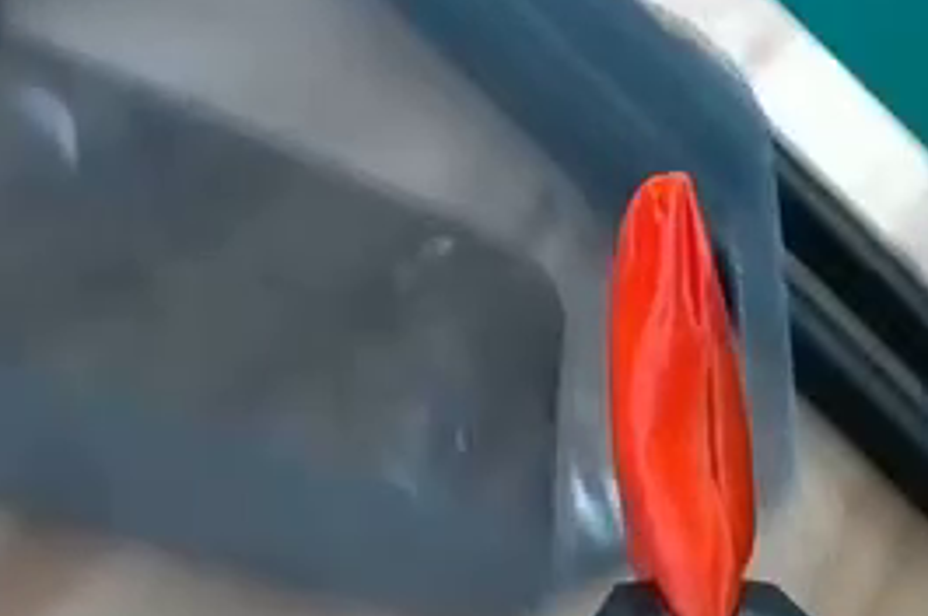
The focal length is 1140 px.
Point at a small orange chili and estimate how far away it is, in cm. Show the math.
Pixel: (674, 355)
Endpoints: (622, 500), (751, 488)
Apparent size = sqrt((751 - 622)^2 + (500 - 488)^2) = 130 px
True size ≈ 1.2 cm
Depth = focal length * true size / apparent size = 1140 * 1.2 / 130 = 10.5 cm
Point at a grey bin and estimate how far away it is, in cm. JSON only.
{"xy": [138, 138], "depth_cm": 27.3}
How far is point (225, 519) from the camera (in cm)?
22.6
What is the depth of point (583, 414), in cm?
30.3
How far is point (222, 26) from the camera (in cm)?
30.4
